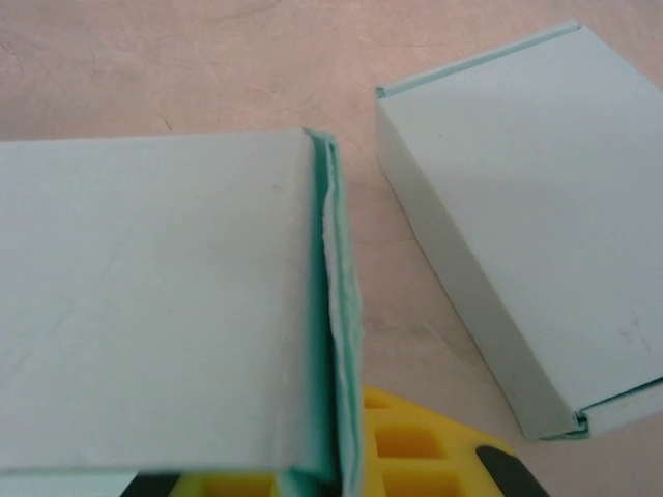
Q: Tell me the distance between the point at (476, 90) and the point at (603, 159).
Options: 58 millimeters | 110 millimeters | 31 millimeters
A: 58 millimeters
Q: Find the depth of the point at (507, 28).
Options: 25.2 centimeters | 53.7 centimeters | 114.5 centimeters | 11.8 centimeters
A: 25.2 centimeters
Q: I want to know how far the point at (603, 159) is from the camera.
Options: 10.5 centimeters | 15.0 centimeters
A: 15.0 centimeters
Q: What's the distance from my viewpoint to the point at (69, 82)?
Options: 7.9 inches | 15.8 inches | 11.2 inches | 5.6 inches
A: 11.2 inches
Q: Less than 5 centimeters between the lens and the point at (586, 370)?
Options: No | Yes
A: No
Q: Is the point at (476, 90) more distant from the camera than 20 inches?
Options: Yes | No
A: No
